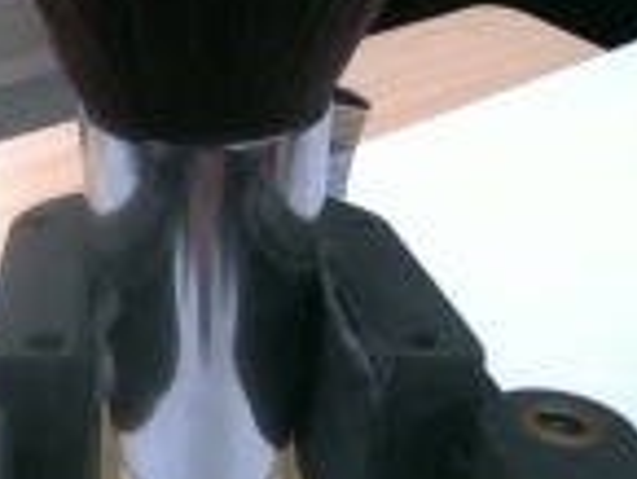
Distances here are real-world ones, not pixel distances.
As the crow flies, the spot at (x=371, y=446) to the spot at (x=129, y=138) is 3.2 cm.
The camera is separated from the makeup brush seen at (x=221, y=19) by 7.2 cm.
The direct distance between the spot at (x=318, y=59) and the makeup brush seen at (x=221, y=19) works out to 1.0 cm.
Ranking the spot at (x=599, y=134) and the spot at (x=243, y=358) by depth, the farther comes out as the spot at (x=599, y=134).
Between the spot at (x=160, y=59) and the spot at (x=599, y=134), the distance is 43.0 cm.
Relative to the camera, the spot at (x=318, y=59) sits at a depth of 7.8 cm.
